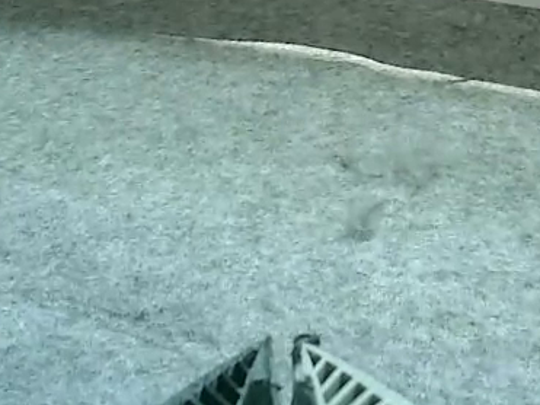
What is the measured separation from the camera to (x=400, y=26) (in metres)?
0.394

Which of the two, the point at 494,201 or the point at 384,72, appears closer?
the point at 494,201

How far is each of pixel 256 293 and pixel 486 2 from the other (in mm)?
271

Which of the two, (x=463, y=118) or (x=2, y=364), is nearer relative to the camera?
(x=2, y=364)

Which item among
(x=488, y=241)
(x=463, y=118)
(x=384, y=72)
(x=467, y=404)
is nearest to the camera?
(x=467, y=404)

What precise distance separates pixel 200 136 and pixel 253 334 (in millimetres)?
122

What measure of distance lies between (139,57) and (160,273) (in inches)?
6.44

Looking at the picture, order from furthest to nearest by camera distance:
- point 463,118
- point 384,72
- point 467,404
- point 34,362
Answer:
point 384,72
point 463,118
point 34,362
point 467,404

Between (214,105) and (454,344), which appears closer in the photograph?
(454,344)

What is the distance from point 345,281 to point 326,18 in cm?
21.0

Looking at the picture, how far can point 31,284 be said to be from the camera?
10.01 inches

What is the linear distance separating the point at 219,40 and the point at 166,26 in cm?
3.5

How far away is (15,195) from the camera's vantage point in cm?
29.3

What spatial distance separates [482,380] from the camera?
21.4 cm

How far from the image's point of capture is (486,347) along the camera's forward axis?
22.3cm

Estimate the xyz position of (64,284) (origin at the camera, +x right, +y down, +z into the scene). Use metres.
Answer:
(-0.078, 0.032, 0.254)

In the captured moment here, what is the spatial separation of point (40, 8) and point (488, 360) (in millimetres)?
340

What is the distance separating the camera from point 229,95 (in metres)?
0.346

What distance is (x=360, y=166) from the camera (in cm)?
30.0

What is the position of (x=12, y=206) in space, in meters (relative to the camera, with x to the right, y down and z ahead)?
(-0.109, 0.002, 0.287)

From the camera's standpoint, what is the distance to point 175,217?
27.9cm

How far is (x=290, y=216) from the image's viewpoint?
0.277 metres

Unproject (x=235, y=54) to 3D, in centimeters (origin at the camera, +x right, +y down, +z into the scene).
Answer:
(-1.9, -8.2, 37.6)
